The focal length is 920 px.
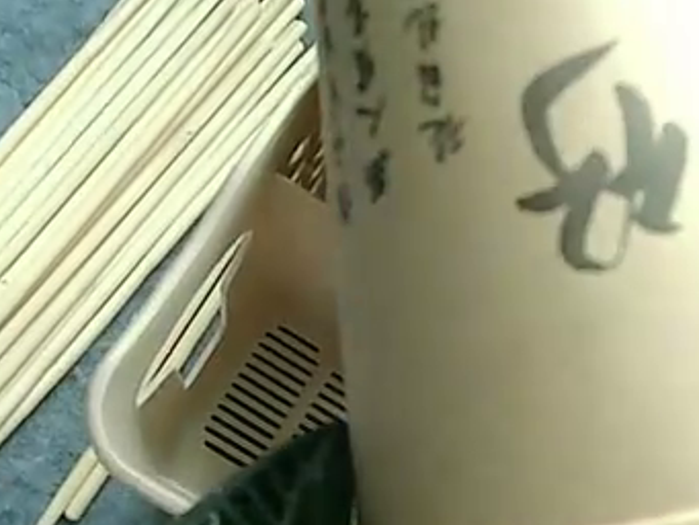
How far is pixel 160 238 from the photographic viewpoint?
35.4cm

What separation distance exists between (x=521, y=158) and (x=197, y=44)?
310 millimetres

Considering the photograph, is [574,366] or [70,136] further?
[70,136]

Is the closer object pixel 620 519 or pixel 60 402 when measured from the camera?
pixel 620 519

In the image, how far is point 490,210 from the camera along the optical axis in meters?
0.091

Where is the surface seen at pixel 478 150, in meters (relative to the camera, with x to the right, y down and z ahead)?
(0.013, -0.011, 0.093)

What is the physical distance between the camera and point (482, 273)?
0.091 meters

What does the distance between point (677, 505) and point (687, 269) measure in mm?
21

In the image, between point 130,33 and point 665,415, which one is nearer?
point 665,415

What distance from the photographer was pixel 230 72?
1.242ft

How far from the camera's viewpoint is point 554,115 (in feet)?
0.293

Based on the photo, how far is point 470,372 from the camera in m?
0.091

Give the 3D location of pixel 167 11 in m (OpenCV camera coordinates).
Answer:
(-0.074, -0.102, 0.386)

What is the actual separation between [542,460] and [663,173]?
0.029m

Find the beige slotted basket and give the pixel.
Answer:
[206,392]

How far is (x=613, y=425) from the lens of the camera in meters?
0.082

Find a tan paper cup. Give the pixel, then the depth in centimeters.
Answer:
(605, 185), 8.6 centimeters

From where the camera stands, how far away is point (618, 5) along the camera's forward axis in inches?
3.56
